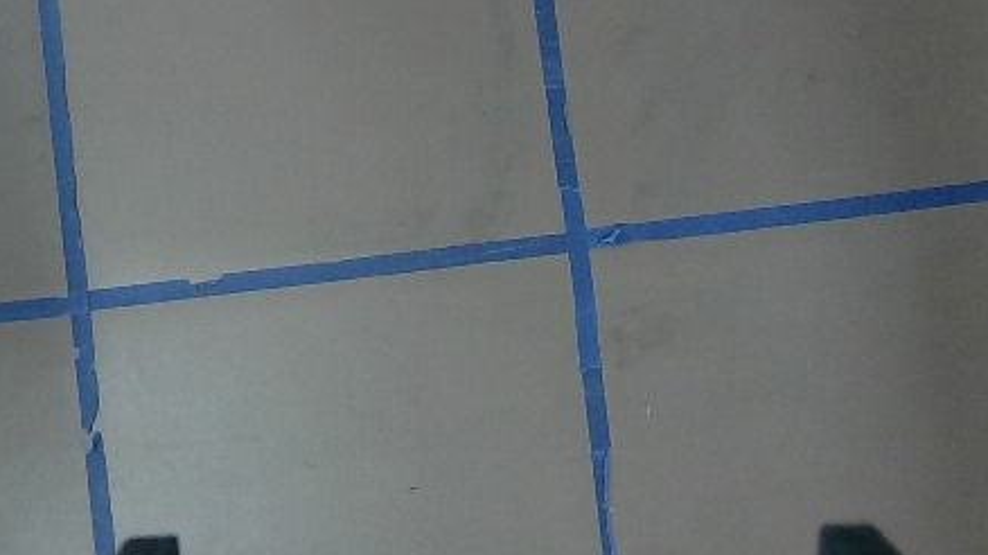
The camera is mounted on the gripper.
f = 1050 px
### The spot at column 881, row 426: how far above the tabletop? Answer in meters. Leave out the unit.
0.000

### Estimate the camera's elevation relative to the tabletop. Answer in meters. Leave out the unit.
0.509

